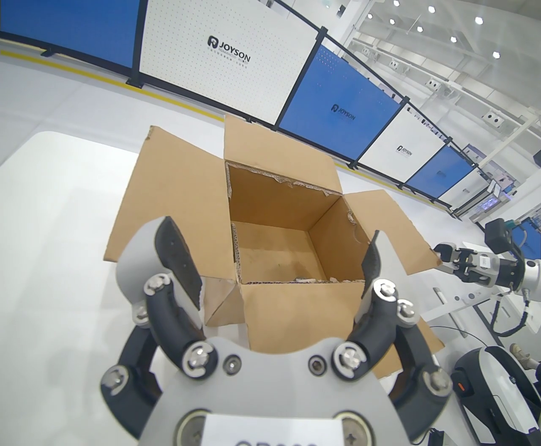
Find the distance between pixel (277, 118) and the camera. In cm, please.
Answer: 240.5 cm
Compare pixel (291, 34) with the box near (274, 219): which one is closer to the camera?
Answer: The box near (274, 219)
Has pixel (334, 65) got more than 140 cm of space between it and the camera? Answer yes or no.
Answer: Yes
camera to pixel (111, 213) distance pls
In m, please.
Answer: 0.365 m
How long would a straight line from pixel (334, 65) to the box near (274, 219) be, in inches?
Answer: 92.2 in
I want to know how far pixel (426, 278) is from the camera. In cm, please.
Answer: 203.7 cm
